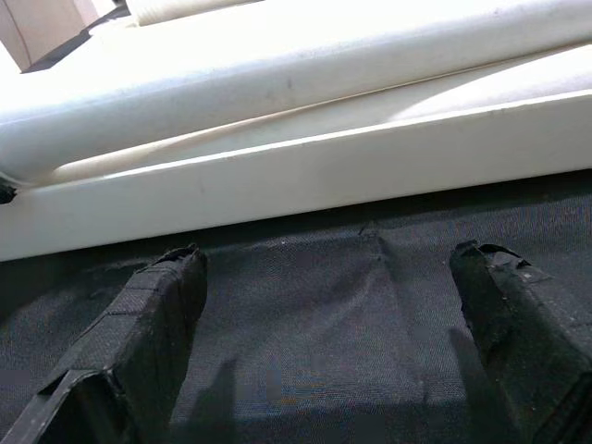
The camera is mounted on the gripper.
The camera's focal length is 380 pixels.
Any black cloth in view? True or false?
true
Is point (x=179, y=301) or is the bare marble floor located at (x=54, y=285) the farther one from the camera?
bare marble floor not visible
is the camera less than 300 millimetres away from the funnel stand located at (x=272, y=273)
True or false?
funnel stand not visible
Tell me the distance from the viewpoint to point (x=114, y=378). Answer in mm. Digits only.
60
